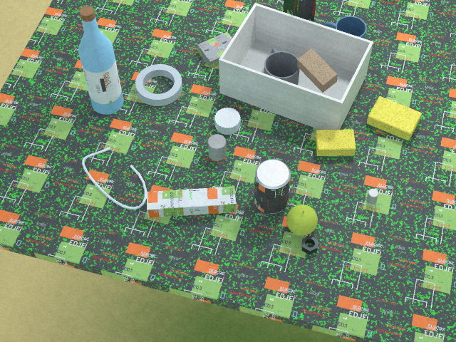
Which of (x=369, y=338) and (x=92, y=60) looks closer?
(x=369, y=338)

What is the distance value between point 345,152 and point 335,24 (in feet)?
1.10

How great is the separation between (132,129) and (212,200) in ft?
0.96

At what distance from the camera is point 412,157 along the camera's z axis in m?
1.73

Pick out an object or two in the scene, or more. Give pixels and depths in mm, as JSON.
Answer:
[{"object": "sponge", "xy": [393, 119], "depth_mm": 1750}, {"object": "cylinder", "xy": [216, 147], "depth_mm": 1697}]

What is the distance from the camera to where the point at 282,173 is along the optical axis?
1.58 metres

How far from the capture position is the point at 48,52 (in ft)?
6.32

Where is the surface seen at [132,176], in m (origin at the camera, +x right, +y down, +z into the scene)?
(-0.215, 0.012, 1.716)

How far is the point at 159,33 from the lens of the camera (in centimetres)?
195.5

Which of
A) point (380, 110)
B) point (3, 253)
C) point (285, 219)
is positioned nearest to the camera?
point (285, 219)

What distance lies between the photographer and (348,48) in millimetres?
1813

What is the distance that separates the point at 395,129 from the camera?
1743 mm

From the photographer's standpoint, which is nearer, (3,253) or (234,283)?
(234,283)

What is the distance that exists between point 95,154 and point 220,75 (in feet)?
1.12

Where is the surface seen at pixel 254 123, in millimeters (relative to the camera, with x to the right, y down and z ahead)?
(63, -111, 1793)

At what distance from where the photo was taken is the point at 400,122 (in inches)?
68.65

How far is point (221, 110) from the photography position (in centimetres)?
178.3

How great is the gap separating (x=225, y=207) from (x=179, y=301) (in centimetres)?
78.8
